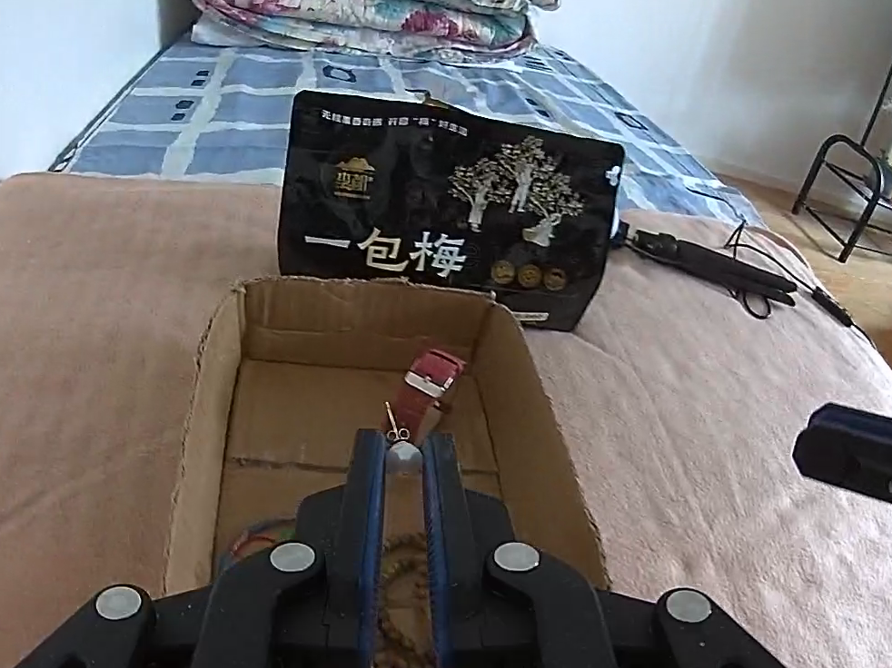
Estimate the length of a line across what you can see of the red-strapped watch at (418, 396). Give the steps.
Physical span ≈ 4.6 cm
Endpoints: (398, 427), (447, 352)
Apparent span = sqrt((447 - 398)^2 + (427 - 352)^2) = 90 px
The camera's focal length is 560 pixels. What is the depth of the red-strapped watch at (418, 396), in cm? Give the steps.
Depth = focal length * physical span / apparent span = 560 * 4.6 / 90 = 28.6 cm
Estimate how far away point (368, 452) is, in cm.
11.0
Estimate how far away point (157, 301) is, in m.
0.38
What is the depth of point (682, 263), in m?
0.53
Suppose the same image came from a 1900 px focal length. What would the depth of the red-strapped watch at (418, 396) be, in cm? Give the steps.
Depth = focal length * physical span / apparent span = 1900 * 4.6 / 90 = 97.1 cm
